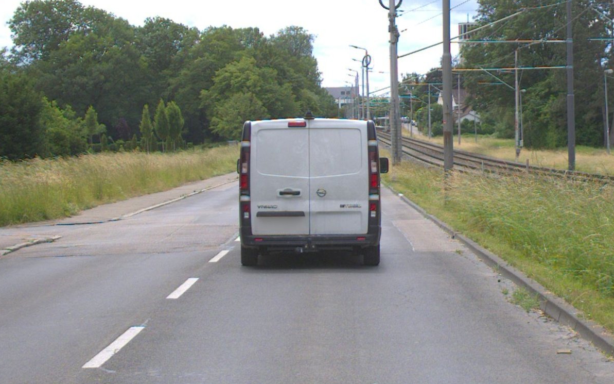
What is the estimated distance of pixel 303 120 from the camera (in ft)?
72.9

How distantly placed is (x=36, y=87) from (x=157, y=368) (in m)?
62.1

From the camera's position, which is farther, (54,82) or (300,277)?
(54,82)

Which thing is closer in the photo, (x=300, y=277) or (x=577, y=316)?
(x=577, y=316)

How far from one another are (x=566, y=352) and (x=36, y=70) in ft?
203

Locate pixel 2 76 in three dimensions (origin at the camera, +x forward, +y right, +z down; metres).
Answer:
(74.01, -12.71, -4.78)

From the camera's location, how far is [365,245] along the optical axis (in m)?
21.9

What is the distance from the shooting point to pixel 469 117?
40.7 m

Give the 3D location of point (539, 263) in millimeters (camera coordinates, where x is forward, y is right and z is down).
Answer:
(21980, 2907, 881)

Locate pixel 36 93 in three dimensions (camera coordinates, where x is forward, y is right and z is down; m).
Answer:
(73.21, -11.16, -4.05)

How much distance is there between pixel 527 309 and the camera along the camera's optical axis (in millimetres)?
17269

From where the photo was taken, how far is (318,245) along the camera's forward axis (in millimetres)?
21829

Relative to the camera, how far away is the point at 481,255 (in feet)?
84.6

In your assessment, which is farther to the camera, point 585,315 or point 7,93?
point 7,93

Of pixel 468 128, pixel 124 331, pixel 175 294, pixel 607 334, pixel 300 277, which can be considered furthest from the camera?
pixel 468 128

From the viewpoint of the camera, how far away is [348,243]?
21.9 m

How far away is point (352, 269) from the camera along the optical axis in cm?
2287

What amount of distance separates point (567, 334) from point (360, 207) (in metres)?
7.31

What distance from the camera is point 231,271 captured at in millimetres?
22576

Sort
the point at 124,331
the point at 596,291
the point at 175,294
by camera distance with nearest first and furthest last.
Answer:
the point at 124,331, the point at 596,291, the point at 175,294

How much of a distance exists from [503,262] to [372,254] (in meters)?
2.18

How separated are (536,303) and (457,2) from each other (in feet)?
77.1

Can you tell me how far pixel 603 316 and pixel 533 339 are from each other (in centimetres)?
97
